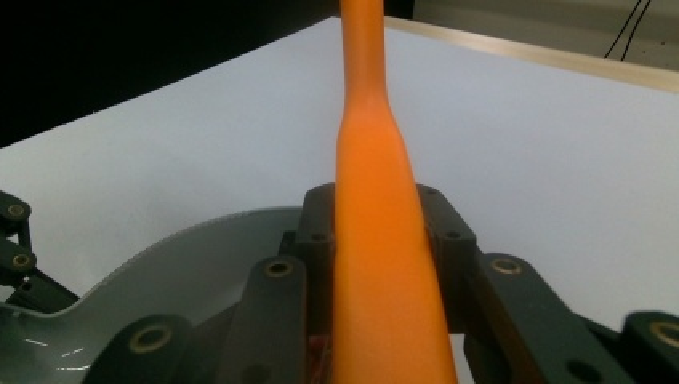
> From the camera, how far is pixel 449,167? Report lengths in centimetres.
23.8 centimetres from the camera.
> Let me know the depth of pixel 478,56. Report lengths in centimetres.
Roughly 36.7 centimetres.
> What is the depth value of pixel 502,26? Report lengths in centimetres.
Looks like 130.4 centimetres.
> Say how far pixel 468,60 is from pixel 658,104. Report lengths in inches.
Best guess: 6.4 inches.
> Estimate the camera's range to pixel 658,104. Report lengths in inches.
I'd say 10.8 inches.
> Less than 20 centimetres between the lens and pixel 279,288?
Yes.
